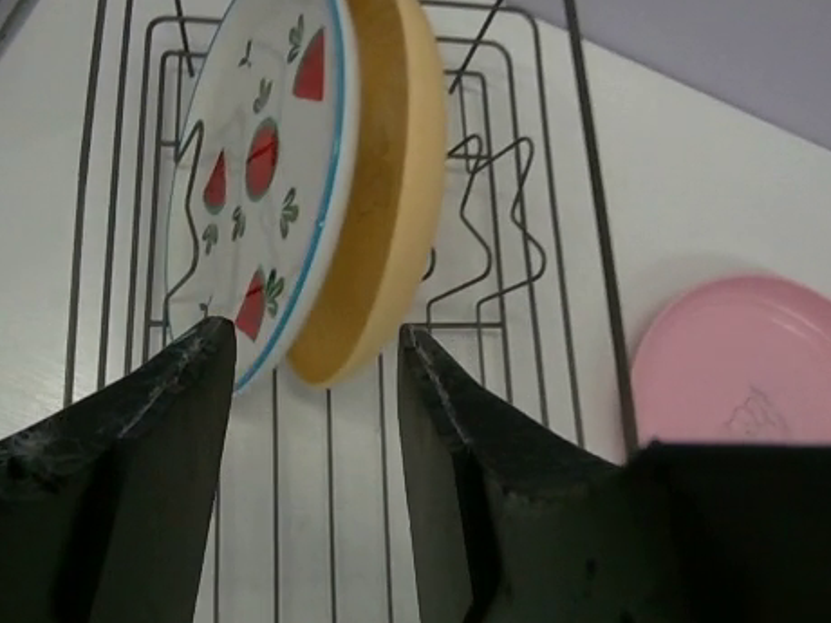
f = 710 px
Q: Which half of the photo would a careless crop have to discard to lose the part of the pink plate seen at <756, 360>, right or left?
A: right
Q: Would the pink plate seen at <756, 360> be on the right or left hand side of a person facing the camera head-on?
A: left
